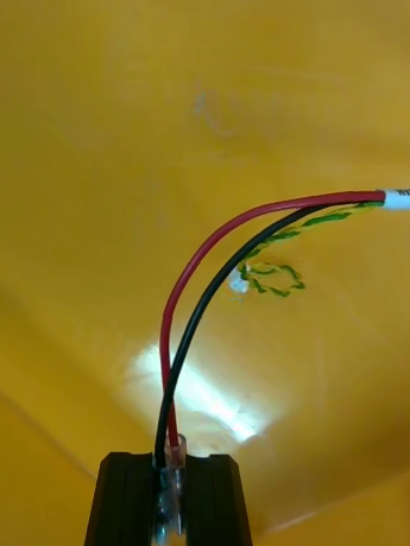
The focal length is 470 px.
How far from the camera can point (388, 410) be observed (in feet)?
0.546

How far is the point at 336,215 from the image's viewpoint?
13.7cm

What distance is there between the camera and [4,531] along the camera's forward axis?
16.6cm

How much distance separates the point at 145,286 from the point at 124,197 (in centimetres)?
3.2

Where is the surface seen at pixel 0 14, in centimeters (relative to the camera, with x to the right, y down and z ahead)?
(-5.7, -7.3, 12.3)

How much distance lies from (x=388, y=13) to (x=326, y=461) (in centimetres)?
14.9

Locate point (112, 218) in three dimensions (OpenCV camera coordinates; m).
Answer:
(-0.030, -0.017, 0.148)

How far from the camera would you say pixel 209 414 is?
0.180 meters

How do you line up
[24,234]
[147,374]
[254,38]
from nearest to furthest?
1. [254,38]
2. [24,234]
3. [147,374]

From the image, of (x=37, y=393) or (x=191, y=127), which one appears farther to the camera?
(x=37, y=393)

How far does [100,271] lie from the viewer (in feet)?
0.516

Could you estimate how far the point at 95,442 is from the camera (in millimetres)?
195

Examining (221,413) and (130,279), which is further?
(221,413)

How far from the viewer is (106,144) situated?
13.6cm

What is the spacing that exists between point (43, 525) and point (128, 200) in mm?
128

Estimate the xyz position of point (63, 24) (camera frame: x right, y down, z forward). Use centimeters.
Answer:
(-3.9, -6.9, 12.2)

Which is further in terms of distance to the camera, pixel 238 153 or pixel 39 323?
pixel 39 323

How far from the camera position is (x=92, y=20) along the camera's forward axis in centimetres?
12.1

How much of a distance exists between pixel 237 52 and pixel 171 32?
1.8 centimetres

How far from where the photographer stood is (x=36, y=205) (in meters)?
0.149

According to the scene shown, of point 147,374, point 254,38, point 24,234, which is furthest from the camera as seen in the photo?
point 147,374

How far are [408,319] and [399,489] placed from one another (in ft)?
0.236
